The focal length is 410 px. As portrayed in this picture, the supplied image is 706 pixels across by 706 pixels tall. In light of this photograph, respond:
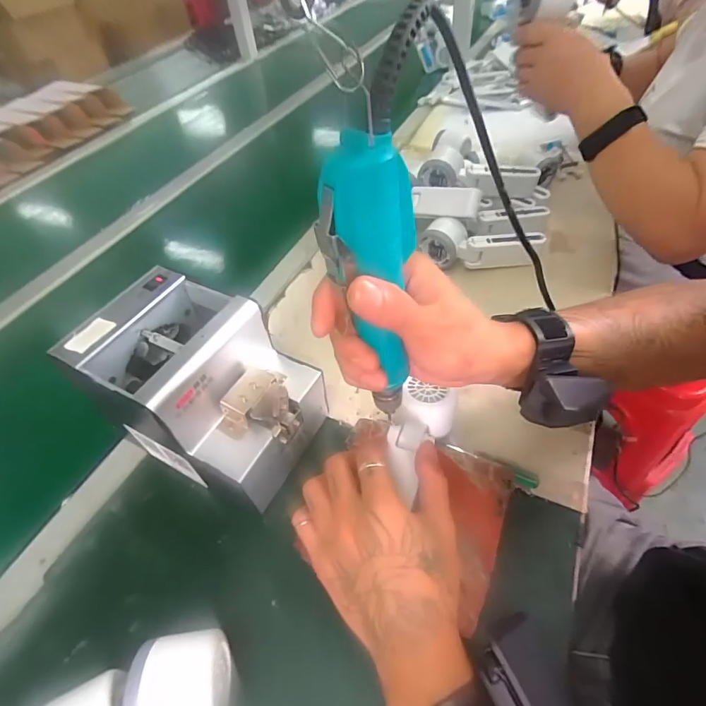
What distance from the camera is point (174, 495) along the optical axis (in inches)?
15.49

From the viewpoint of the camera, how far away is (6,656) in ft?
1.022

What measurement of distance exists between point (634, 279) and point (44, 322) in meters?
0.946

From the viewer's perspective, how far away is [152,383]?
0.300 m

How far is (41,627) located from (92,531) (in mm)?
74

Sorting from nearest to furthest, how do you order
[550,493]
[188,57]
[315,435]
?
[550,493]
[315,435]
[188,57]

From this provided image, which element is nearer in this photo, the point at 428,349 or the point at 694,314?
the point at 428,349

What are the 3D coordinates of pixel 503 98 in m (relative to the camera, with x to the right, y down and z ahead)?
(0.320, -0.543, 0.880)

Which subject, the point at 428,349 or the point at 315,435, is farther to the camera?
the point at 315,435

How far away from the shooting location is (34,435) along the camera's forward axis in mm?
620

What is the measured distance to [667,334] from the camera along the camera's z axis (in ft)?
1.041

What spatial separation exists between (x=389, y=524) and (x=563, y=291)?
429 millimetres

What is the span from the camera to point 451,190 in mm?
557

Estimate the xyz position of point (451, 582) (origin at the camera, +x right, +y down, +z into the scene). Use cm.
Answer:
(6.3, 14.8, 26.6)

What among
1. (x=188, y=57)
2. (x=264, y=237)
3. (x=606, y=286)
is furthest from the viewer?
(x=188, y=57)

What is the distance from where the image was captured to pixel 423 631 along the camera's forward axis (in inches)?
9.86

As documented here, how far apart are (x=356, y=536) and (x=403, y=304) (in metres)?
0.157

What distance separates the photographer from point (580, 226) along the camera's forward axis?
24.29 inches

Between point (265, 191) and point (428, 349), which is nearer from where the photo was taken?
point (428, 349)

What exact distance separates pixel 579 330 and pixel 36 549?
1.627ft

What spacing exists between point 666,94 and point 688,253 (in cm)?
24.3

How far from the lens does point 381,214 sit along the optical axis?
0.656 ft

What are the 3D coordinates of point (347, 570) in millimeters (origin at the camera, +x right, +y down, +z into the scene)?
(-3, 144, 273)
